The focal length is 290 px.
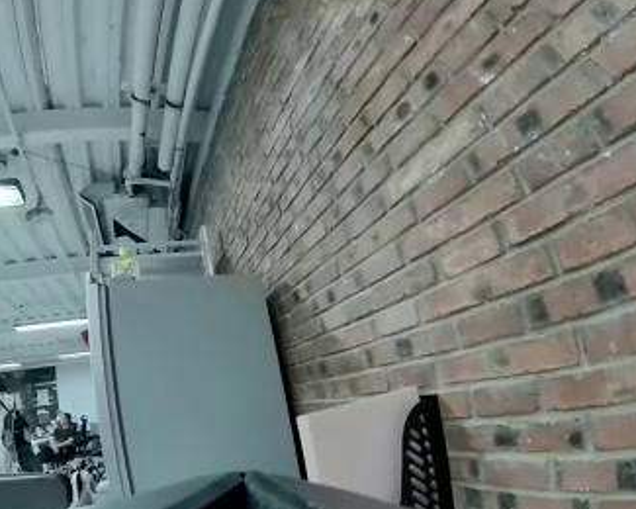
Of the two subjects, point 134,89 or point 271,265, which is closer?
point 271,265

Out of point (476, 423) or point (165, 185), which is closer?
point (476, 423)

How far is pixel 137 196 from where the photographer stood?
1896 mm

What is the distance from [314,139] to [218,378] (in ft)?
2.355

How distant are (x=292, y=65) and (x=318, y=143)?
1.051 ft

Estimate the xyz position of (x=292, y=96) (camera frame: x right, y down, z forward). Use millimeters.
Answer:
(-62, -493, 918)

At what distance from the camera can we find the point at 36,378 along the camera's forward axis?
2.462 m

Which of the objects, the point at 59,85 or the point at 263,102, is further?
the point at 59,85

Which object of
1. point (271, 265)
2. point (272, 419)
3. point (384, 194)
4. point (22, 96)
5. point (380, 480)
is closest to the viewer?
point (380, 480)

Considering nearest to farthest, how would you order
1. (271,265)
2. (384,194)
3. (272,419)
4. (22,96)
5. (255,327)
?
(384,194), (272,419), (255,327), (271,265), (22,96)

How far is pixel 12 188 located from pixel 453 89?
2.092m

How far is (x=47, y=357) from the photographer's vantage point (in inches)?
100.43

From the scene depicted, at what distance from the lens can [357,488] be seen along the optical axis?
1.229ft

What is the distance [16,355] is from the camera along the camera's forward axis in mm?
2368

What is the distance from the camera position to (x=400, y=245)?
1.965 ft

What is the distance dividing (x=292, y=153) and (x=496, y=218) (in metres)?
0.637

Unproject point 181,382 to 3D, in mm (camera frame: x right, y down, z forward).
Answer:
(-360, 336, 675)

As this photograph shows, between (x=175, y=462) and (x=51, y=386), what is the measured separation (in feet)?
12.386

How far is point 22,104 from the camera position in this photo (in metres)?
1.195

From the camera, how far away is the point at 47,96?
126.6 centimetres

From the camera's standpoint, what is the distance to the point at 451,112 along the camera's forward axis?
504 mm

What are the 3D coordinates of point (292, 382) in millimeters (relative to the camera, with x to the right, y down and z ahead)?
(-73, 422, 919)

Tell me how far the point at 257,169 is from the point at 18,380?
164.56 inches
